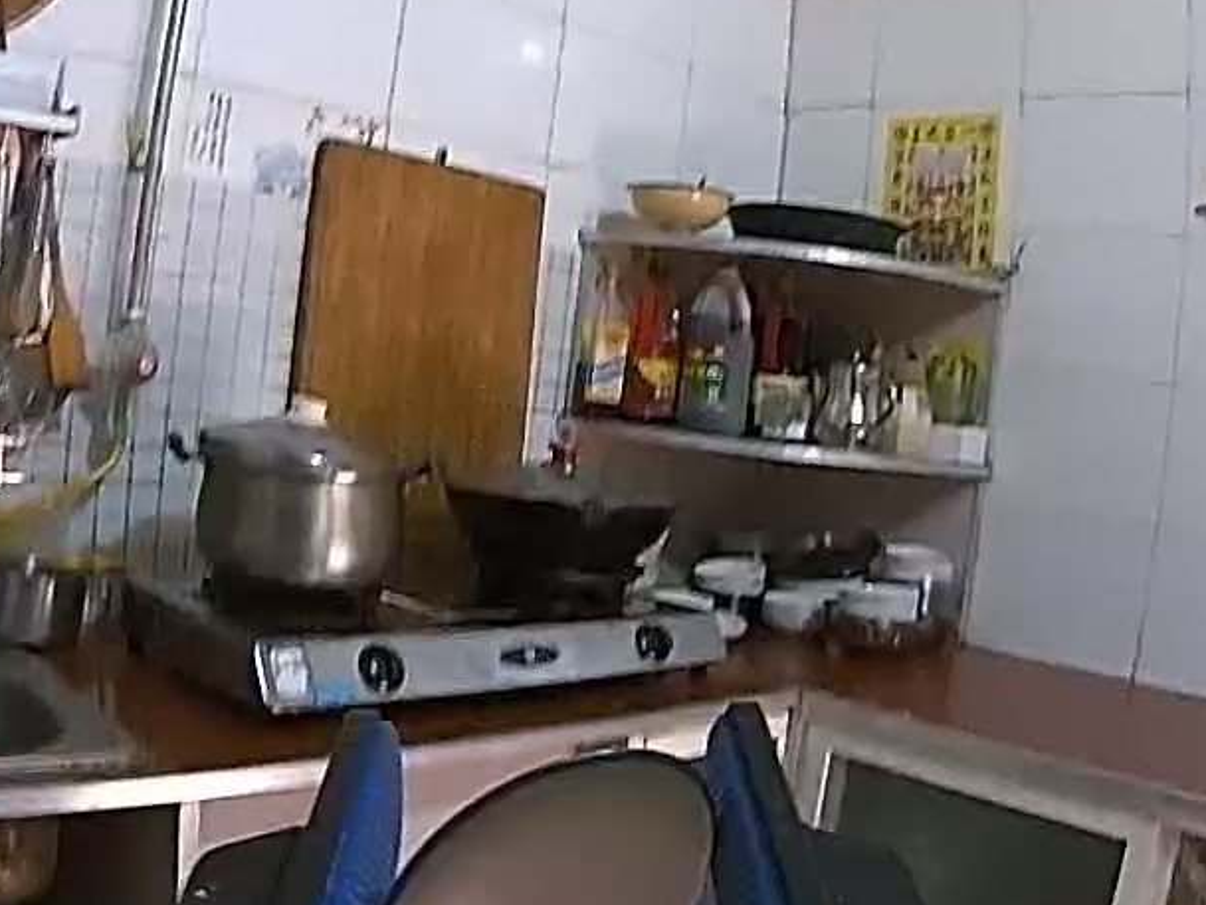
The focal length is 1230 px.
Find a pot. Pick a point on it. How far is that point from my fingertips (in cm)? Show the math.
Where the fingertips would meet: pixel (545, 765), depth ≈ 13.1 cm
Pot: pixel (301, 502), depth ≈ 130.8 cm
Ahead = object depth - fingertip depth = 130.8 - 13.1 = 117.7 cm
Right of the fingertips ≈ -26.6 cm
Down from the fingertips ≈ 2.6 cm
Total distance = sqrt(ahead^2 + right^2 + down^2) = sqrt(117.7^2 + (-26.6)^2 + 2.6^2) = 120.7 cm
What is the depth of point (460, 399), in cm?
190.5
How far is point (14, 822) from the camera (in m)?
1.001
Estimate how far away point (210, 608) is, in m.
1.278
